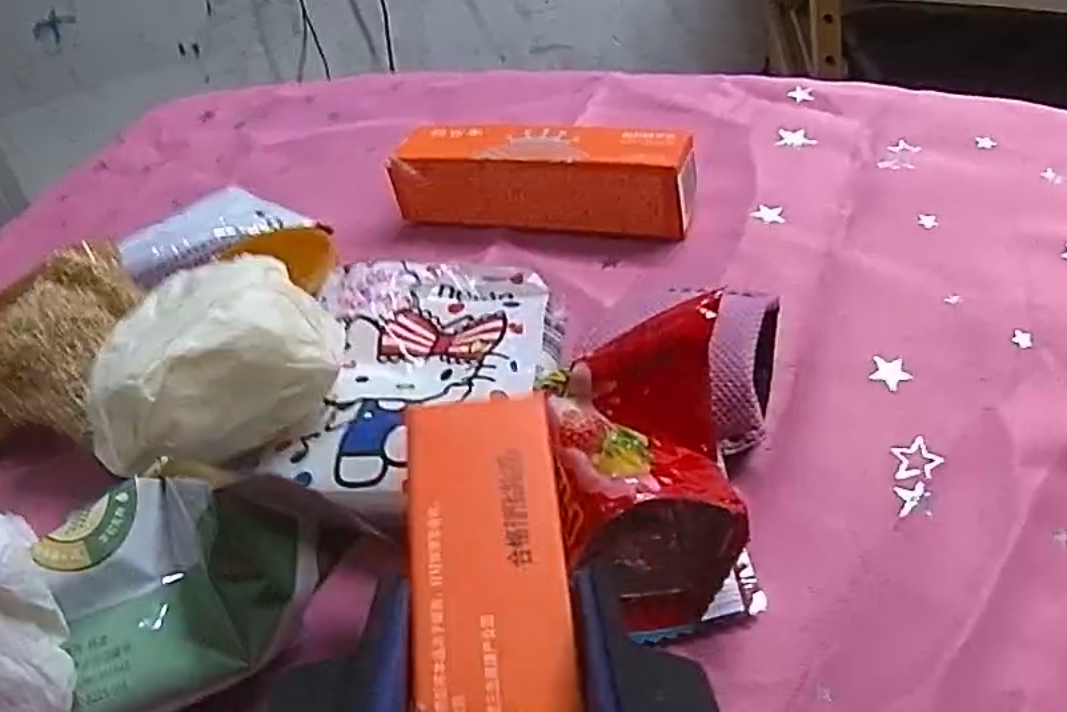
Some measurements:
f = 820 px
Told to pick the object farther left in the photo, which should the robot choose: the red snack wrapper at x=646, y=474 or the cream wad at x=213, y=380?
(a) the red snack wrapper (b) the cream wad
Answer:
(b)
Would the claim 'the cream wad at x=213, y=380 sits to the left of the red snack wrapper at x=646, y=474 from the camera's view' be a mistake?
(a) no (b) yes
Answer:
(a)
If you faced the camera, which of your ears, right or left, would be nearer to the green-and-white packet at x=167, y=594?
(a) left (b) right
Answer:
(b)
